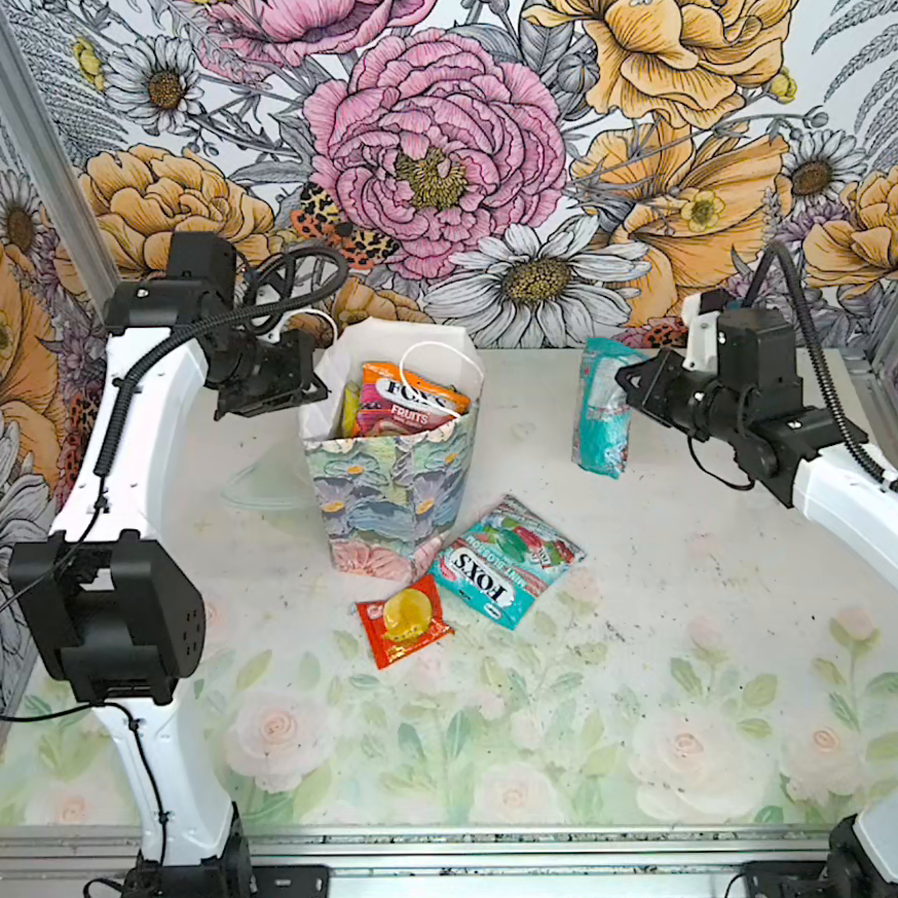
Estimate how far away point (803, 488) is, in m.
0.614
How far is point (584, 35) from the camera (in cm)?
90.5
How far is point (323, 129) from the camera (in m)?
0.991
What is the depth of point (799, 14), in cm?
89.0
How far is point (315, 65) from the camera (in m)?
0.926
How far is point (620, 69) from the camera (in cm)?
93.5
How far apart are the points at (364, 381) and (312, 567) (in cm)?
25.1
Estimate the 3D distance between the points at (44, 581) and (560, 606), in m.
0.619
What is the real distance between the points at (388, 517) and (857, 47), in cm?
77.5
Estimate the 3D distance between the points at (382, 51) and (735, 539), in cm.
75.2
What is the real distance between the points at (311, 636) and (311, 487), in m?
0.214
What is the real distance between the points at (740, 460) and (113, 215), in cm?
89.3
